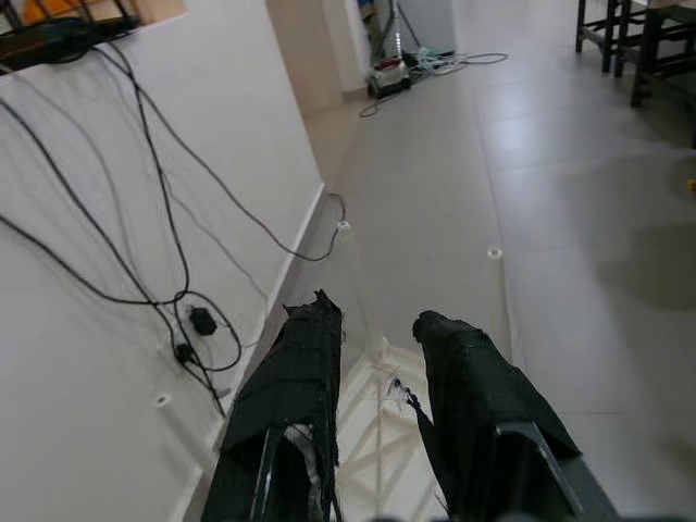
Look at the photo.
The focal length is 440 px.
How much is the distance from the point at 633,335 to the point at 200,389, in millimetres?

They're about 940mm apart.

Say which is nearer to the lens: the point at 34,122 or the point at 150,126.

The point at 34,122, I think.

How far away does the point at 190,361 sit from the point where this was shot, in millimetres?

903mm or so.

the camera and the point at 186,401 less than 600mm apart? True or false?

false

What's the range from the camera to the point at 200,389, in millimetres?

The point at 200,389 sits about 935mm away.

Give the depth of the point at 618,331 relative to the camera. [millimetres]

Approximately 994mm.

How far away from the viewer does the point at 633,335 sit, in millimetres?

The camera is 979mm from the point at 633,335.

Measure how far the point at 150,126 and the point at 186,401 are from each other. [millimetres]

Looks like 540mm.

